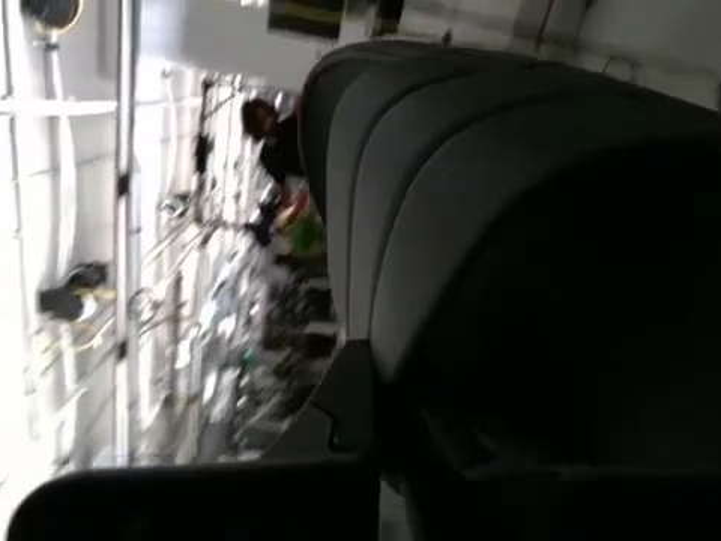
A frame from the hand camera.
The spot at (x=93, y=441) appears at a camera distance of 4555 mm.
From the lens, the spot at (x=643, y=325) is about 105 mm away.
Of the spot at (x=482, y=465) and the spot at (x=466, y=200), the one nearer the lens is the spot at (x=482, y=465).
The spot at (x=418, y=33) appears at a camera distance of 2636 mm.
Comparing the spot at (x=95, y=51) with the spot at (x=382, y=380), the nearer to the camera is the spot at (x=382, y=380).
